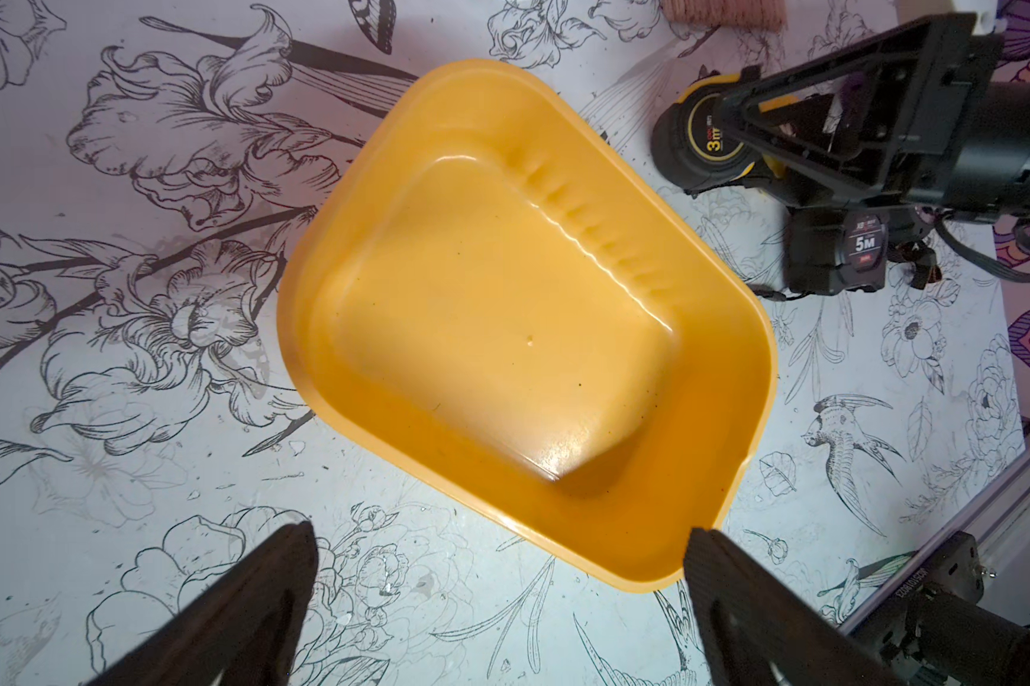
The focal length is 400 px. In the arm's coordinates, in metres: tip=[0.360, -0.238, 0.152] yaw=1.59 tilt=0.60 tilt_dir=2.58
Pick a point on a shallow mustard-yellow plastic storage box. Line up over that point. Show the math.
Shallow mustard-yellow plastic storage box: at (519, 332)
Spot straight below the gripper: (440, 454)
Offset right in the picture ≈ 0.057 m
Offset up in the picture ≈ 0.051 m
Picture right, in the arm's axes = (cos(yaw), sin(yaw)) = (cos(1.59), sin(1.59)) = (-0.019, 1.000)
Picture up, in the arm's axes = (-sin(yaw), cos(yaw)) = (-1.000, -0.019)
Move = offset right · picture right + offset up · picture up = 0.057 · (-0.019, 1.000) + 0.051 · (-1.000, -0.019) = (-0.052, 0.056) m
Target = tip + move = (0.360, -0.238) + (-0.052, 0.056) = (0.308, -0.182) m
Distance to move = √((-0.052)² + 0.056²) = 0.076 m
Lined up already (within 0.02 m)? 0.076 ≥ 0.02, so no
